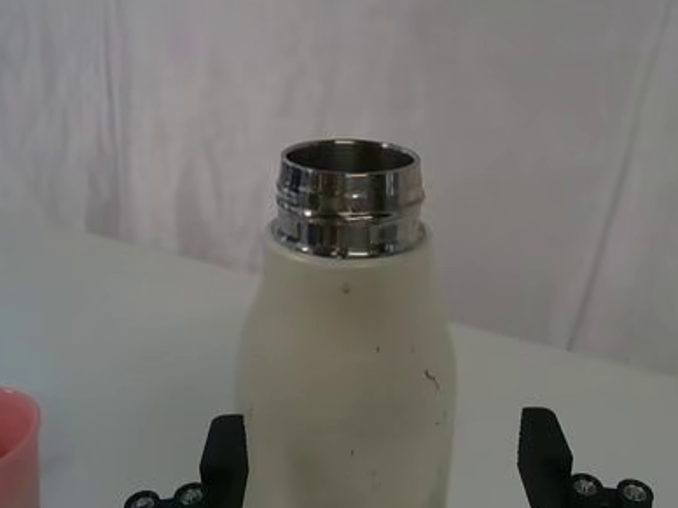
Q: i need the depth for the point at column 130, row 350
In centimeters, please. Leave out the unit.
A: 52.3
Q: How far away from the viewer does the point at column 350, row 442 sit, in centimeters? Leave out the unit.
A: 18.1
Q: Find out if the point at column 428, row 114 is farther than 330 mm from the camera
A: yes
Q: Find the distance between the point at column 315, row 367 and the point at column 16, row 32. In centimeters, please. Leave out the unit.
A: 76.5
